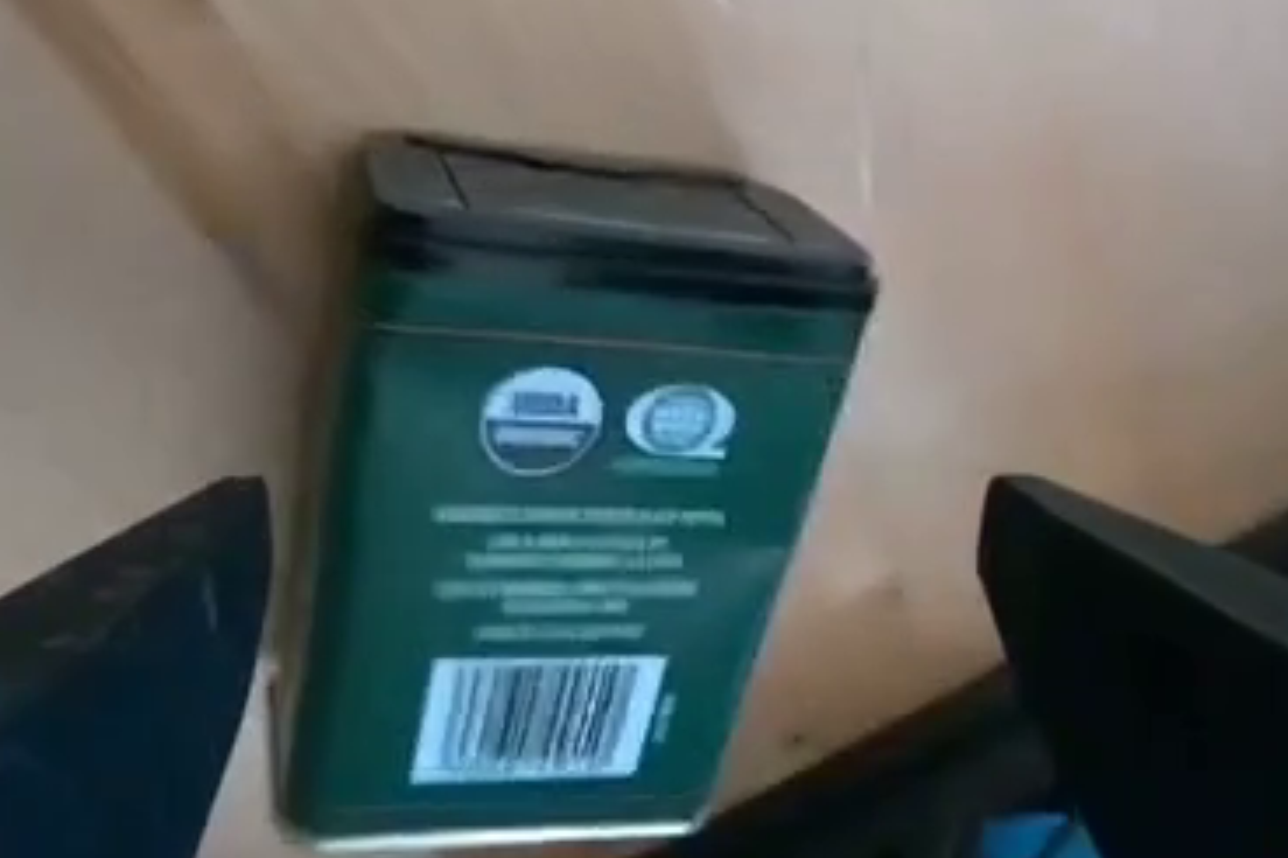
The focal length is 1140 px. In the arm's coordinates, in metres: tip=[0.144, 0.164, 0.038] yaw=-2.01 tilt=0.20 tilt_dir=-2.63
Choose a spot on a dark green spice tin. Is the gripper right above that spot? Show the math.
Dark green spice tin: at (558, 548)
Going straight down, the gripper lands at: (608, 434)
Error right in the image ~ -0.005 m
Error up in the image ~ -0.015 m
Image right, in the arm's axes = (cos(yaw), sin(yaw)) = (cos(-2.01), sin(-2.01)) = (-0.425, -0.905)
Image up, in the arm's axes = (-sin(yaw), cos(yaw)) = (0.905, -0.425)
Move = error right * image right + error up * image up = -0.005 * (-0.425, -0.905) + (-0.015) * (0.905, -0.425) = (-0.011, 0.011) m
New position = tip + move = (0.144, 0.164) + (-0.011, 0.011) = (0.133, 0.175) m
Length of the move = sqrt((-0.011)**2 + 0.011**2) = 0.016 m
Lined up (within 0.02 m)? 0.016 < 0.02, so yes
